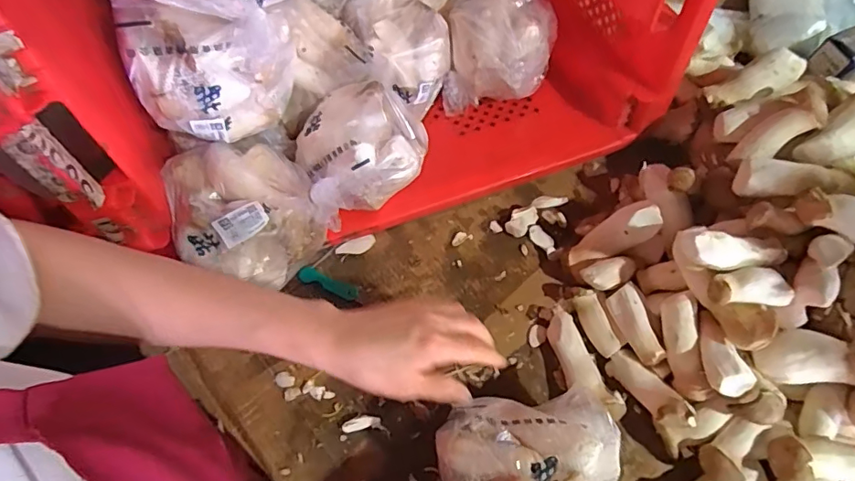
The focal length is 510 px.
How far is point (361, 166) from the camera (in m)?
0.507
